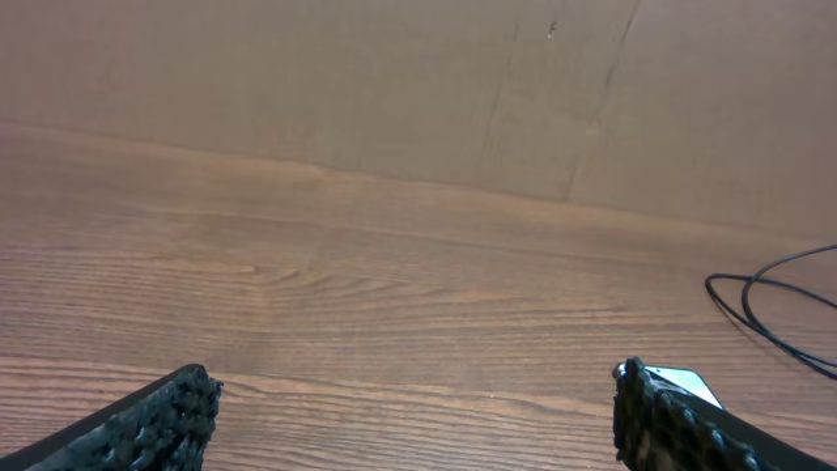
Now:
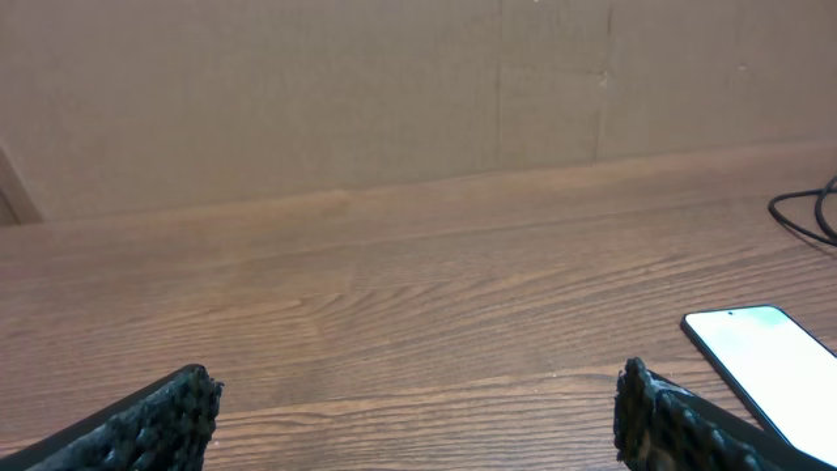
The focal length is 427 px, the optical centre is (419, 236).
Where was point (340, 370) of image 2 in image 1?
[283, 348]
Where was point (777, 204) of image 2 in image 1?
[713, 281]
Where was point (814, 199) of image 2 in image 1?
[743, 284]
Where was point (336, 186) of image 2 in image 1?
[312, 161]
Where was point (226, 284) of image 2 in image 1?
[178, 233]
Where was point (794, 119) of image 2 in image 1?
[741, 209]
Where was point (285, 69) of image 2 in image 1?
[291, 32]
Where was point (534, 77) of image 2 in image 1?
[529, 108]
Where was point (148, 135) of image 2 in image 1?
[126, 57]
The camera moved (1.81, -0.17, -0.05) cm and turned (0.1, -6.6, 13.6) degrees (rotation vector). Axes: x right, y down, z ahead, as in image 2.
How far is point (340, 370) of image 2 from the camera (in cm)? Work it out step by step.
In image 1: (283, 348)
Lens distortion: small
Corrected for the turn = (283, 348) rotated by (-0.1, 6.6, -13.6) degrees = (364, 368)
Shift in x = 364 - 340 = 24 px
Pixels from centre = 364 - 419 = -55 px
Depth = (focal length * move right - pixels from centre * move ahead) / shift = (427 * 1.81 - (-55) * (-0.05)) / 24 = (772.87 - 2.75) / 24 = 770.12 / 24 = 32.1 cm
